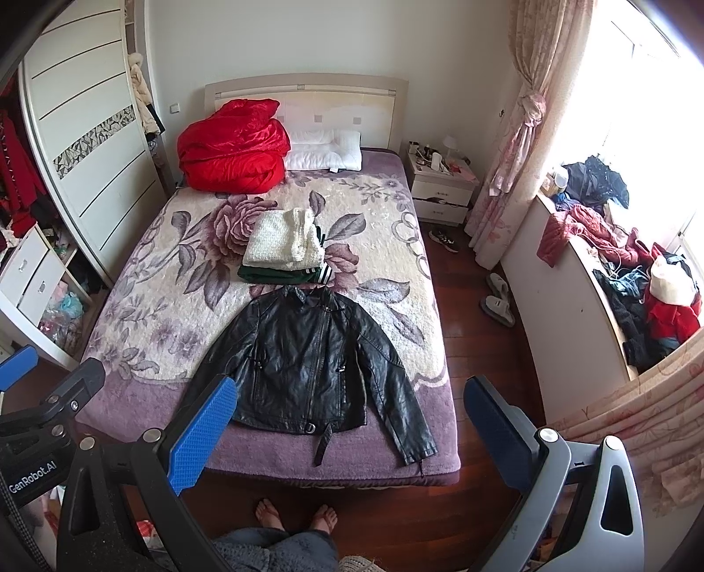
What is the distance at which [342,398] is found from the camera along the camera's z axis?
61.9 cm

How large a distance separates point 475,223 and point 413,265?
867mm

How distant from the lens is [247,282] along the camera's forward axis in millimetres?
826

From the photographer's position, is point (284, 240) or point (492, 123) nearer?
point (284, 240)

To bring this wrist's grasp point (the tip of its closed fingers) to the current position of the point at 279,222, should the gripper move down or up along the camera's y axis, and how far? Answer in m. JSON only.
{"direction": "up", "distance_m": 0.276}

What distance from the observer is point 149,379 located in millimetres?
592

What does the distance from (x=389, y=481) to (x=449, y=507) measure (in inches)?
19.69

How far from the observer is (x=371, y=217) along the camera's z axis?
1065 mm

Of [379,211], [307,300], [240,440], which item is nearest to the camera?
[240,440]

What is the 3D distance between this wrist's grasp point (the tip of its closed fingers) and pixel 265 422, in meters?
0.54

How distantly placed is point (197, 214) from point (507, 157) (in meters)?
1.45

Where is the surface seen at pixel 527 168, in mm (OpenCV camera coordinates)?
(830, -605, 961)

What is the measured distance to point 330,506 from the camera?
730 mm

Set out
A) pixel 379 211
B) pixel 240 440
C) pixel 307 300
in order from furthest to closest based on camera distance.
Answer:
pixel 379 211, pixel 307 300, pixel 240 440

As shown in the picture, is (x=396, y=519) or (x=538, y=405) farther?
(x=538, y=405)

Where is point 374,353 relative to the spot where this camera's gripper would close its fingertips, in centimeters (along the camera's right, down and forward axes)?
(6.0, 10.9, 55.4)

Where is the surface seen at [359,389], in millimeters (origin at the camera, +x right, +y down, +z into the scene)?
(22, 223, 627)

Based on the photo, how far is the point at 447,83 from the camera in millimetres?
1152

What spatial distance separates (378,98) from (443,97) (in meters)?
0.41

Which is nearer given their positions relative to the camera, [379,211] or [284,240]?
[284,240]

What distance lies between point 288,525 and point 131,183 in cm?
194.9

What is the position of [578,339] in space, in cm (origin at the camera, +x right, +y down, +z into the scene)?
(92.0, 17.1, 79.4)

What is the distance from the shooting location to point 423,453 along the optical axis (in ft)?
1.77

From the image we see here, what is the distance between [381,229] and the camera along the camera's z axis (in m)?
1.02

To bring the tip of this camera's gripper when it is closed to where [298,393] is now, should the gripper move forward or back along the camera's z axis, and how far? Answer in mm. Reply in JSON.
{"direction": "forward", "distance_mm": 486}

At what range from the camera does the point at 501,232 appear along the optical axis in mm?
1258

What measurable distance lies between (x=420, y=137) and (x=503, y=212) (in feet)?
2.37
